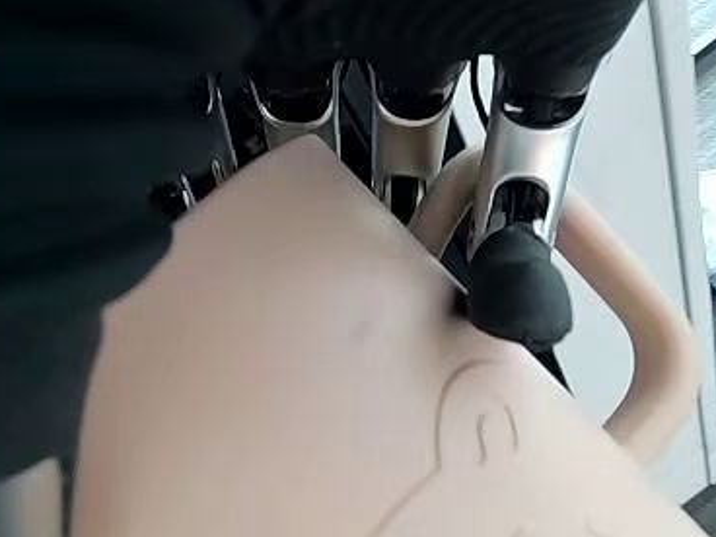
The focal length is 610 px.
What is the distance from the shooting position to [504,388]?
0.093m

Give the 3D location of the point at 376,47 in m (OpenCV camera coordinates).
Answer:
(0.002, -0.027, 0.077)

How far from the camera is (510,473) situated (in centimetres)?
9.1

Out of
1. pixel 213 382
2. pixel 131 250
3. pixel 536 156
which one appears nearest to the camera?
pixel 131 250

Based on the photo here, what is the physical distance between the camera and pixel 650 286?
123mm

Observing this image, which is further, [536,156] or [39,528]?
[536,156]

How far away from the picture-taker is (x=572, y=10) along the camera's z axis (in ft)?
0.242

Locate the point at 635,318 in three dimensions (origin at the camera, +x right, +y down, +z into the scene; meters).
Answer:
(0.056, 0.010, 0.123)

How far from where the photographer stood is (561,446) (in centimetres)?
9.5

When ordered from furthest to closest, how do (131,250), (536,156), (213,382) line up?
(536,156) > (213,382) > (131,250)

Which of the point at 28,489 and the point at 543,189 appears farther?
the point at 543,189

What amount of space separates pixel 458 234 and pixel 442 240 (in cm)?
2.5

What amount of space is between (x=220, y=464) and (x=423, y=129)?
0.085 m

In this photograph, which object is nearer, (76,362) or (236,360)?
(76,362)

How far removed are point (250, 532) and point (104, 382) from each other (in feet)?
0.092

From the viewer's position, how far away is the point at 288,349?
85 mm

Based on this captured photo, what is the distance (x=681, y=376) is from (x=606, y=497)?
33 mm

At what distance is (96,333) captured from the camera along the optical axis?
6.3cm

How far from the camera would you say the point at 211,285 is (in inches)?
3.24

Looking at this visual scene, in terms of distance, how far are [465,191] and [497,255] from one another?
0.037 metres

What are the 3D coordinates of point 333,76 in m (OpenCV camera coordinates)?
(-0.004, -0.035, 0.116)

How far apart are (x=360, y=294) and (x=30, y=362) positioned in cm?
4.5

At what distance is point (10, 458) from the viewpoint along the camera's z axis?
59 mm
